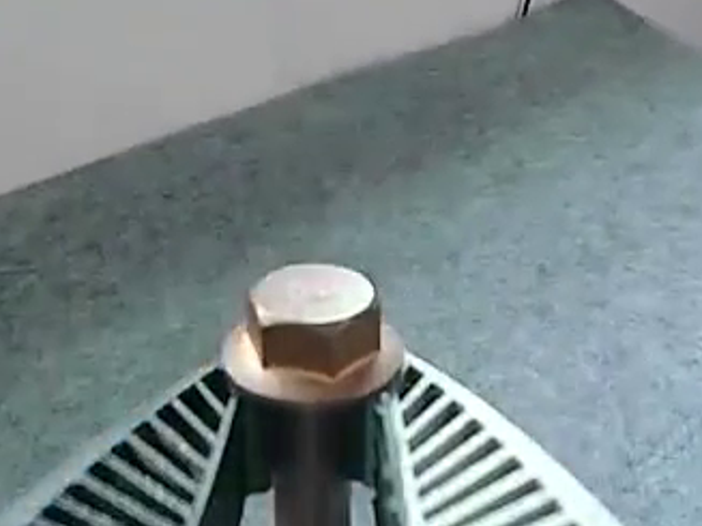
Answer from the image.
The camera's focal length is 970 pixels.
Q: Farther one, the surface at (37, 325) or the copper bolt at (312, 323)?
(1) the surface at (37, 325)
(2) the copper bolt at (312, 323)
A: (1) the surface at (37, 325)
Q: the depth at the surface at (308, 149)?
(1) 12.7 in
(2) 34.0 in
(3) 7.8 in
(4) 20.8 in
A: (4) 20.8 in
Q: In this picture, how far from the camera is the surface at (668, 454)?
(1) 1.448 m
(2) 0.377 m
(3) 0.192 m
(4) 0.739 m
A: (2) 0.377 m
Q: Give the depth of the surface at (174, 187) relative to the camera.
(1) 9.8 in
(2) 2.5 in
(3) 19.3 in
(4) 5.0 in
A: (3) 19.3 in
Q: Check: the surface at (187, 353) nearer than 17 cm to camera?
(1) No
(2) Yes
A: (1) No
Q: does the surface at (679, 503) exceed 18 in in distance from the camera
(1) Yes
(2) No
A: (2) No
